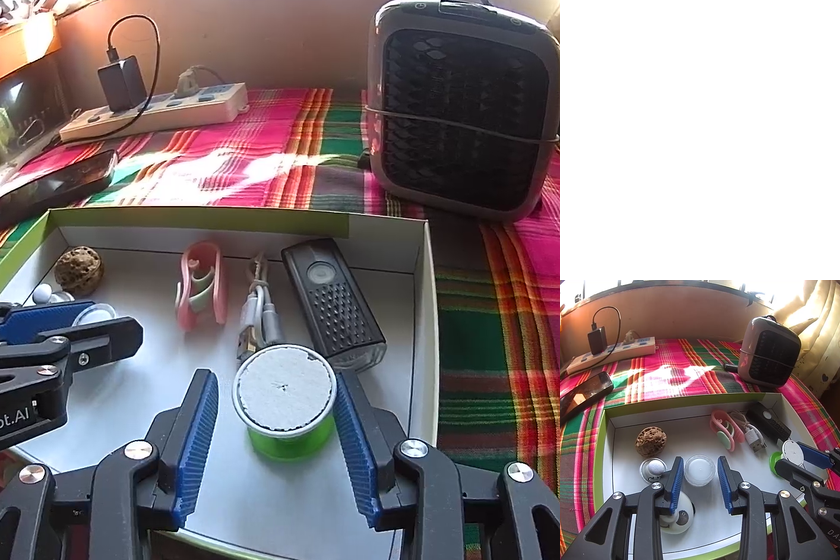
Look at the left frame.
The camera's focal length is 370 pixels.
Operator: What's the depth of the green spool at (284, 401) in this frame?
a. 19 inches b. 4 inches c. 9 inches d. 38 inches
Robot: b. 4 inches
Operator: Could you tell me whether the green spool at (284, 401) would fit into a gap 0.6 inches wide?
a. Yes b. No
Robot: b. No
